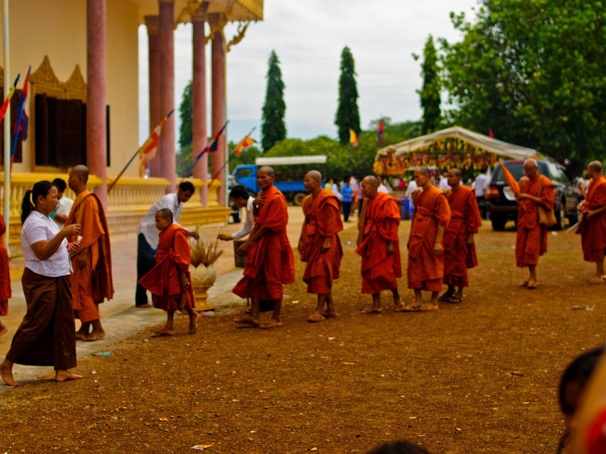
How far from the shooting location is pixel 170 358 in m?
6.28

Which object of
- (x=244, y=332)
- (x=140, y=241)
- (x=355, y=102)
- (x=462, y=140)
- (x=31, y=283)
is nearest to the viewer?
(x=31, y=283)

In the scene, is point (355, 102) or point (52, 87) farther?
point (355, 102)

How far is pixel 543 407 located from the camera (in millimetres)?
4724

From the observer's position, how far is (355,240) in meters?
19.8

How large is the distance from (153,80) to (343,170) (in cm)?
3423

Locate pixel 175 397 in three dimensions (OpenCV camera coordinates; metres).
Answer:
(-0.91, 1.21, 5.05)

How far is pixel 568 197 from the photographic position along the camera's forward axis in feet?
69.6

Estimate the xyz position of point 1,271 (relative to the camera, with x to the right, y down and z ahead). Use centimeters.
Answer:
(-289, 43, 681)

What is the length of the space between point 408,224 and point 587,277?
43.5 feet

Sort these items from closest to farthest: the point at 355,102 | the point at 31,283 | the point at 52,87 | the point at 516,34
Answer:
1. the point at 31,283
2. the point at 52,87
3. the point at 516,34
4. the point at 355,102

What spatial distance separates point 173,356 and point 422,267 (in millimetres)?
3471

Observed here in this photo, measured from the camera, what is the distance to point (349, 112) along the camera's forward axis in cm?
6541

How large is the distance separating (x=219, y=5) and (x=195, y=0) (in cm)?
244

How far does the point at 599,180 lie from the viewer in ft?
35.3

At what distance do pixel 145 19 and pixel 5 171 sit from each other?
11.1 meters

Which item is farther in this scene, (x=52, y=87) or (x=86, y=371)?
(x=52, y=87)

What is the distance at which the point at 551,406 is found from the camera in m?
4.75

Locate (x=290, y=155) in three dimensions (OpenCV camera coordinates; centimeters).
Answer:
(-107, -602, 6040)

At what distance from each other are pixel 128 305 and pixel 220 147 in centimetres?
1355

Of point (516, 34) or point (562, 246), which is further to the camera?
point (516, 34)

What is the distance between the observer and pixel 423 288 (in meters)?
8.62

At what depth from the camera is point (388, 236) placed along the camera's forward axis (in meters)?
8.33
